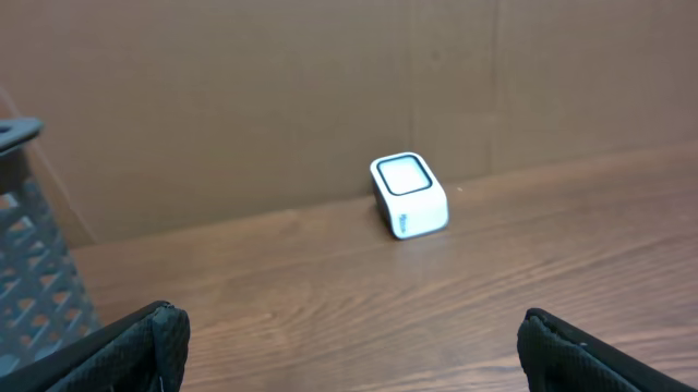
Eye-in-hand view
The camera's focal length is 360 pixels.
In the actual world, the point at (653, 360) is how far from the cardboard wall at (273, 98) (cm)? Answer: Measured point to point, the point at (653, 360) and the cardboard wall at (273, 98) are 58cm apart.
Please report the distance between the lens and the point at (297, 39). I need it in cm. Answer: The estimated depth of the point at (297, 39) from the camera is 54cm.
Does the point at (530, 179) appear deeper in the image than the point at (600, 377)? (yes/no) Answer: yes
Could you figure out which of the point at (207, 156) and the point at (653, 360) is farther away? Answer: As for the point at (207, 156) and the point at (653, 360), the farther away is the point at (207, 156).
